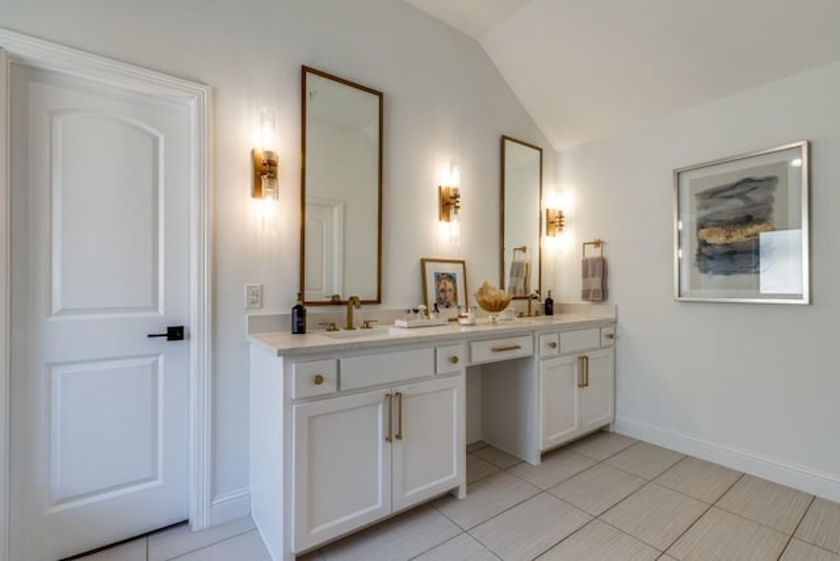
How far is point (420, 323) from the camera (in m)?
2.238
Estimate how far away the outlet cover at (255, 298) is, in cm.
195.4
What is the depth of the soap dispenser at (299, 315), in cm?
194.1
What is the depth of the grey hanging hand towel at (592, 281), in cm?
307.2
